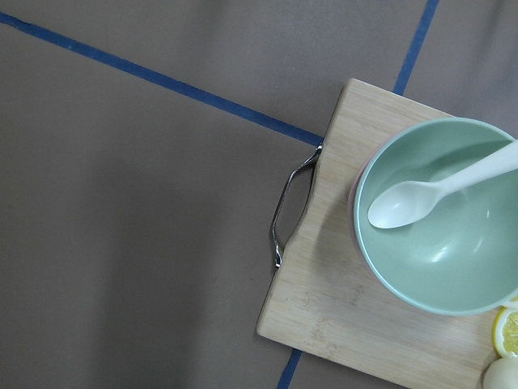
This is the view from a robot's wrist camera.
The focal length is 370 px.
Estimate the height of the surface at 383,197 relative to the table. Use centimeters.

Its height is 4.0 centimetres.

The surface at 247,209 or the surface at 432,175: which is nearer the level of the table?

It's the surface at 247,209.

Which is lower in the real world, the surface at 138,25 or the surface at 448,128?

It's the surface at 138,25.

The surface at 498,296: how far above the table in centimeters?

Its height is 8.1 centimetres.

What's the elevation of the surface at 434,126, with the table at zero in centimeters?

Its height is 7.7 centimetres.

